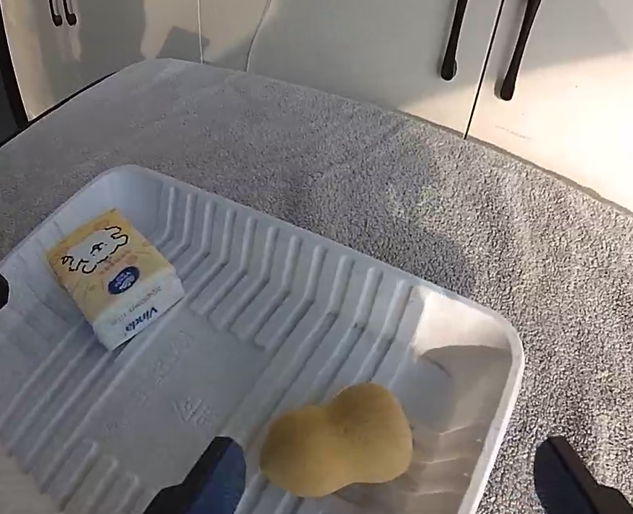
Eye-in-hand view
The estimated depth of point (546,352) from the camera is 8.2 inches.
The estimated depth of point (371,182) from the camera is 12.2 inches.
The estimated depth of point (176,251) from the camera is 10.2 inches.
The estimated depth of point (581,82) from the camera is 13.2 inches.
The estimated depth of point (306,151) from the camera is 13.3 inches.
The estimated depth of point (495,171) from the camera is 12.6 inches.
